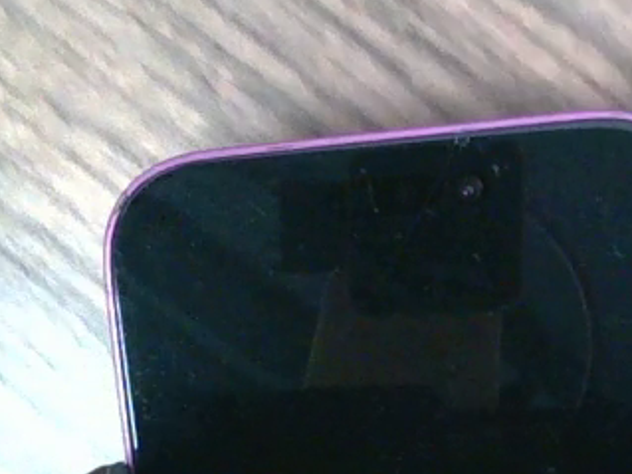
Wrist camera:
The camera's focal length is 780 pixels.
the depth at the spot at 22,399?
Approx. 11.8 centimeters.
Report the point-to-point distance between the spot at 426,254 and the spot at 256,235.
Approx. 2.0 centimeters.
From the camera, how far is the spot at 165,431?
Approx. 9.6 centimeters.
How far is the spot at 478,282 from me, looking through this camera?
Approx. 9.0 centimeters.
